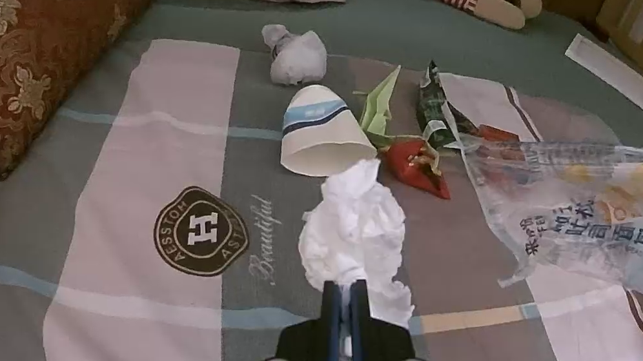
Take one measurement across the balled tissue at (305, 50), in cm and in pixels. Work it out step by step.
Actual span ≈ 6.5 cm
Endpoints: (271, 56), (325, 48)
Span in the image = √((325 − 271)² + (56 − 48)²) = 55 px
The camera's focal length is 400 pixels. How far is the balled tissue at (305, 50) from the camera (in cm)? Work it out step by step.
Distance from the camera = focal length × actual span / span in the image = 400 × 6.5 / 55 = 47.3 cm
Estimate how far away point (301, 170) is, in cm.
36.6
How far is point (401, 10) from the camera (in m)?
0.786
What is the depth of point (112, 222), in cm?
28.2
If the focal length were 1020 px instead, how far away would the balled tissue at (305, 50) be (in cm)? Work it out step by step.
Distance from the camera = focal length × actual span / span in the image = 1020 × 6.5 / 55 = 120.5 cm
